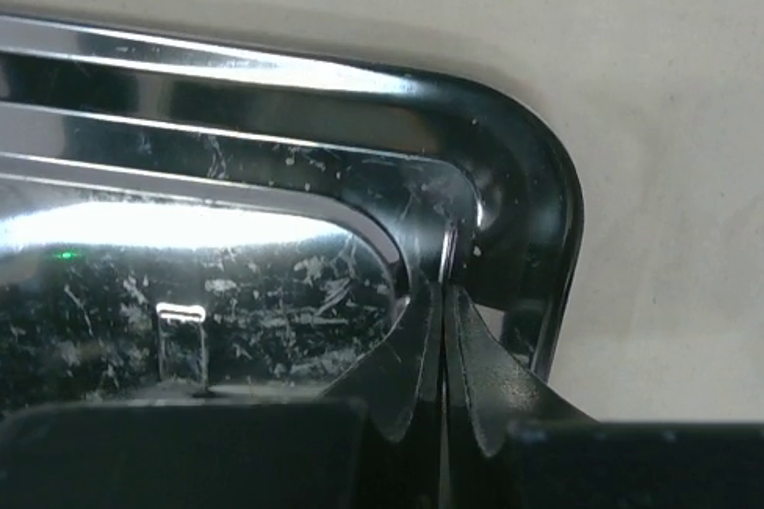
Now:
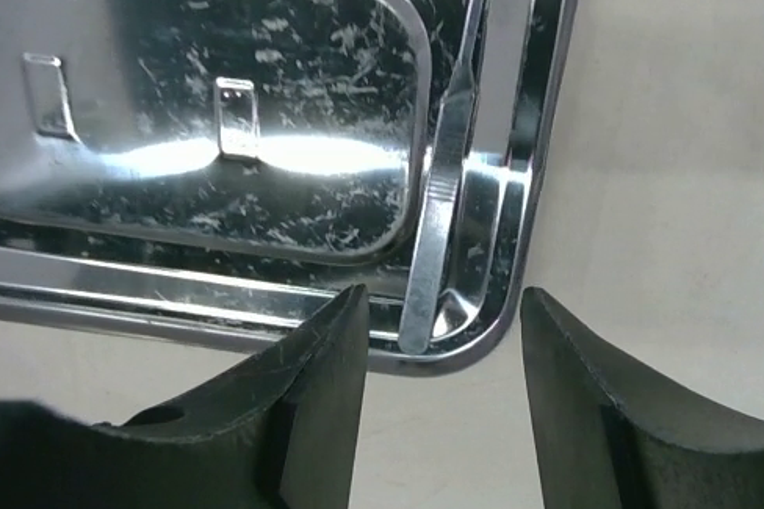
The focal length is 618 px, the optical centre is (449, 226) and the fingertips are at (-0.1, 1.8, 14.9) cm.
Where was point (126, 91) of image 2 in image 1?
[47, 319]
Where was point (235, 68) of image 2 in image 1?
[180, 296]
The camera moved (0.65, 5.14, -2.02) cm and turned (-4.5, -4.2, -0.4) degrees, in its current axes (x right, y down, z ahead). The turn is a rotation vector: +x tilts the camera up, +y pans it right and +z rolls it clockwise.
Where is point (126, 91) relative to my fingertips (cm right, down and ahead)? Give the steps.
Match in image 1: (47, 319)
Lens distortion: small
Corrected for the turn = (47, 319) rotated by (4.5, 4.2, 0.4) degrees = (111, 264)
Shift in y = 264 - 91 = 173 px
Pixels from centre = 264 - 226 = 38 px
Depth = (focal length * move down - pixels from centre * move ahead) / shift = (618 * 5.14 - 38 * (-2.02)) / 173 = (3176.52 - (-76.76)) / 173 = 3253.28 / 173 = 18.8 cm
Right of the camera ≈ -10.0 cm
Down from the camera ≈ -4.1 cm
From the fingertips = (right, down, depth) - fingertips = (-10.0, -4.1, 18.8) - (-0.1, 1.8, 14.9) = (-9.9, -5.9, 3.9) cm
Between the fingers? no
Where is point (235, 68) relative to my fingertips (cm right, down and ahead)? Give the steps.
Match in image 1: (180, 296)
Lens distortion: small
Corrected for the turn = (180, 296) rotated by (4.5, 4.2, 0.4) degrees = (233, 244)
Shift in y = 244 - 68 = 176 px
Pixels from centre = 244 - 226 = 18 px
Depth = (focal length * move down - pixels from centre * move ahead) / shift = (618 * 5.14 - 18 * (-2.02)) / 176 = (3176.52 - (-36.36)) / 176 = 3212.88 / 176 = 18.3 cm
Right of the camera = (x - centre x) * depth / focal length = (235 - 449) * 18.3 / 618 = -6.3 cm
Down from the camera = (y - centre y) * depth / focal length = (68 - 226) * 18.3 / 618 = -4.7 cm
From the fingertips = (right, down, depth) - fingertips = (-6.3, -4.7, 18.3) - (-0.1, 1.8, 14.9) = (-6.2, -6.5, 3.4) cm
Between the fingers? no
